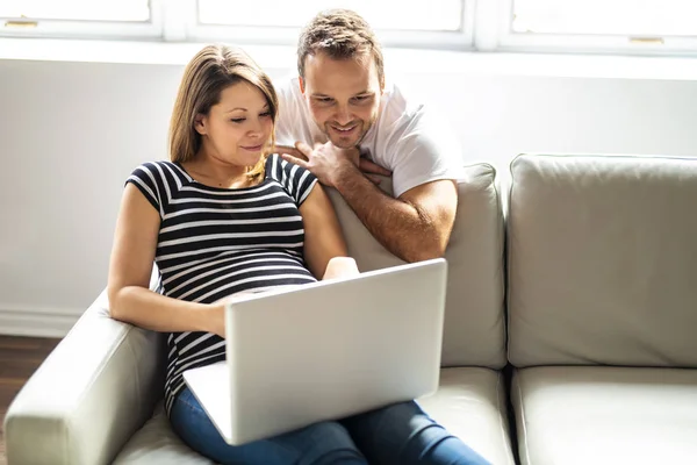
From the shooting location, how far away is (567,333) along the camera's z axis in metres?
1.98

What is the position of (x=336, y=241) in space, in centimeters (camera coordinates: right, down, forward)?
(-3, 2, 194)

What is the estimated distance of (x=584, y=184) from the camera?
199 cm

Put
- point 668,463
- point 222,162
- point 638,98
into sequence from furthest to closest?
point 638,98
point 222,162
point 668,463

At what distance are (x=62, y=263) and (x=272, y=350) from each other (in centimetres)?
162

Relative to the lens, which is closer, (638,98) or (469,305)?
(469,305)

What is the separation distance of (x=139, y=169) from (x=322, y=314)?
0.65 m

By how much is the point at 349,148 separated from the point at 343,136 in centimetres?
3

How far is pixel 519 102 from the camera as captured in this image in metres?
2.53

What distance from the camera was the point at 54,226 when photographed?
277cm

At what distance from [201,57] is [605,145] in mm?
1227

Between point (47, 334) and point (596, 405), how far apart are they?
1.78 metres

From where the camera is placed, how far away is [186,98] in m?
1.88

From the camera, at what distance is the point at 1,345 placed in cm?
283

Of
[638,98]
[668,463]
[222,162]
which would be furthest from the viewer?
[638,98]

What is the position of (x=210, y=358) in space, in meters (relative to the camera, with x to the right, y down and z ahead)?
(-0.26, 0.24, 1.74)

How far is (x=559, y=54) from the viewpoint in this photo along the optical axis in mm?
2729

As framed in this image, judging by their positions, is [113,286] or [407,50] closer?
[113,286]

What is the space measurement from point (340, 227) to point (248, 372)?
68 centimetres

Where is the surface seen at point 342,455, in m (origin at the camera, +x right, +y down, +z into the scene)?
(-0.01, 0.36, 1.48)

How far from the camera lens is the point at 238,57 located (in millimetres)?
1871

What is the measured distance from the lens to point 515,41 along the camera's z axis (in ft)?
8.98

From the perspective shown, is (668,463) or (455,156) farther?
(455,156)
